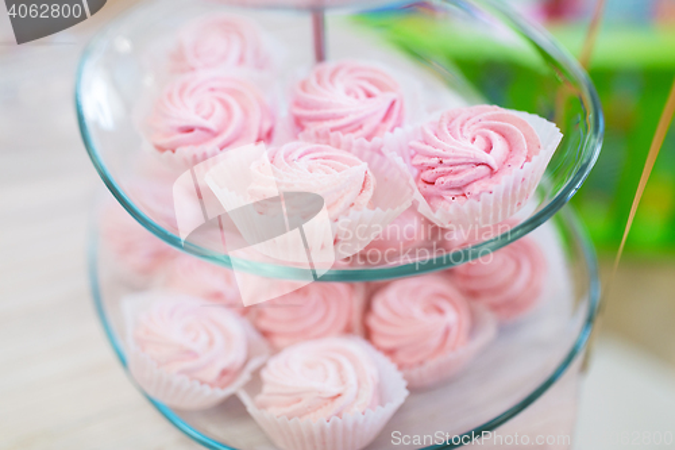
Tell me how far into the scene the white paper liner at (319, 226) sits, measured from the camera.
32.0 cm.
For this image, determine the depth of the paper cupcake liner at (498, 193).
33.1 cm.
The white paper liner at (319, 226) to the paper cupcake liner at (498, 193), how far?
6.8 cm.
